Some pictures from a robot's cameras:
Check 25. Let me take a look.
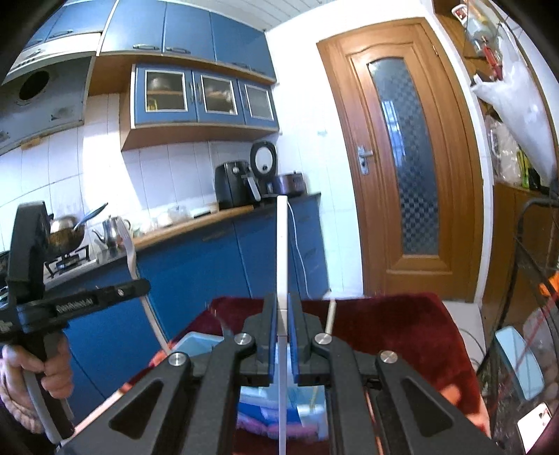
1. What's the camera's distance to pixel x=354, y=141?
1196 mm
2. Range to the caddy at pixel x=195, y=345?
260 mm
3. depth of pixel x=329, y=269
1655 mm
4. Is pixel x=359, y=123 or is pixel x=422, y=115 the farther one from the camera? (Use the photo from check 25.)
Pixel x=359, y=123
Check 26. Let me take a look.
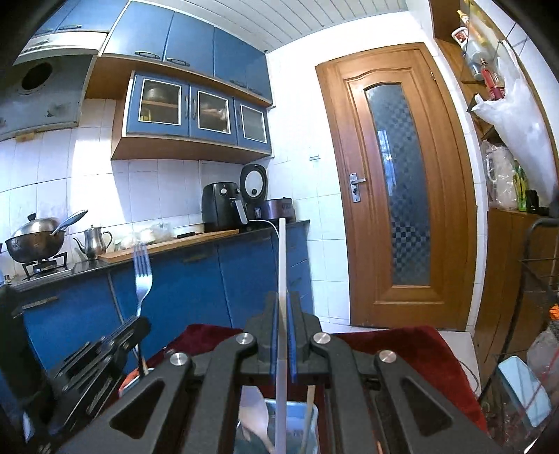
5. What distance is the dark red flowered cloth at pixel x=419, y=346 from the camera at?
291 mm
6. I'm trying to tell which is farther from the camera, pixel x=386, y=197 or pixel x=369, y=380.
Pixel x=386, y=197
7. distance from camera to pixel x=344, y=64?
1065 mm
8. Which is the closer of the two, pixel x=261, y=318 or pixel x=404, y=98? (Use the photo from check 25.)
Pixel x=261, y=318
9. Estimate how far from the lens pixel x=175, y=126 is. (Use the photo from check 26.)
889 mm
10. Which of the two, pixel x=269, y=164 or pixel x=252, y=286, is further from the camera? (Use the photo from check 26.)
Pixel x=269, y=164
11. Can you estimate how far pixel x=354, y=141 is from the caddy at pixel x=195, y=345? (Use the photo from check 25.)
1360 mm
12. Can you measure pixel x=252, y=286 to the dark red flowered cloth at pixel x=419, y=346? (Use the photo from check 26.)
865 mm
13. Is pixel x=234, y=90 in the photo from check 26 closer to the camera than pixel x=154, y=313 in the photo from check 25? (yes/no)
No
